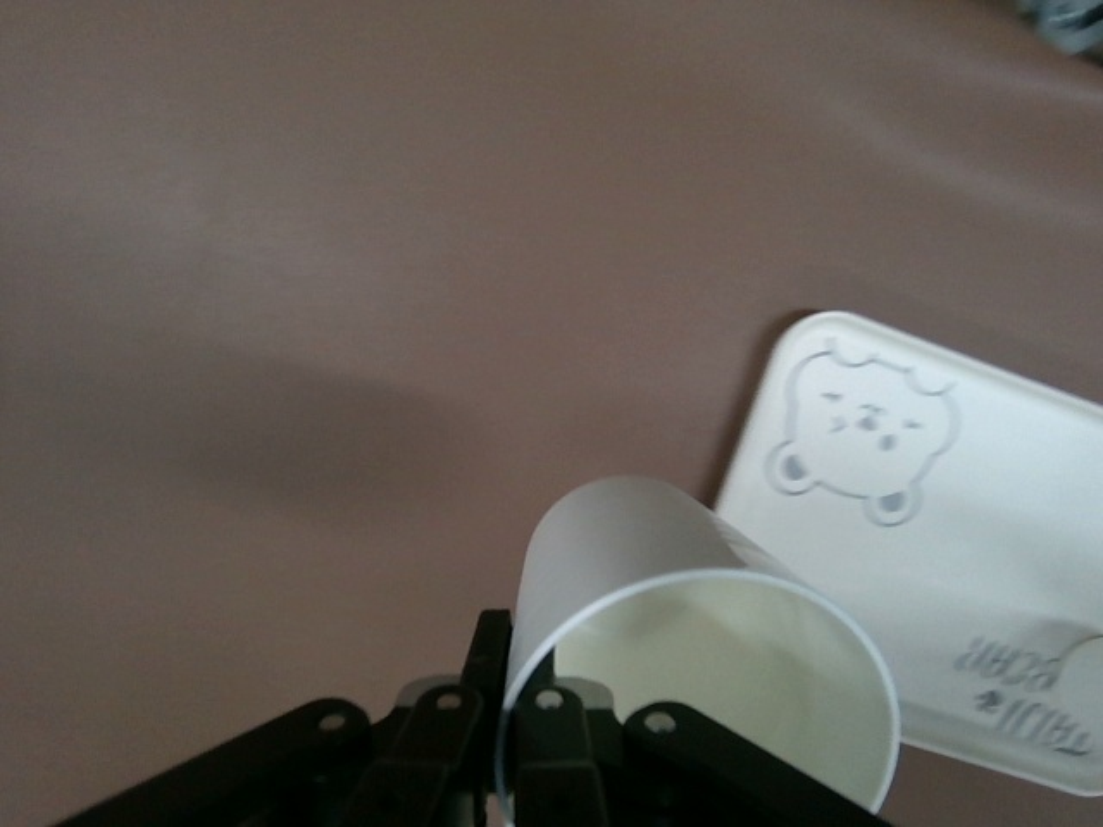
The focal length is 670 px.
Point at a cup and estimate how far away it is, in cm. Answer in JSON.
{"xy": [657, 603], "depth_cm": 21.0}
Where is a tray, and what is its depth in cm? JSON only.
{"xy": [921, 481], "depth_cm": 38.0}
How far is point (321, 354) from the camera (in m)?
0.352
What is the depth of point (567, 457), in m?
0.367
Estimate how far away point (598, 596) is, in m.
0.118
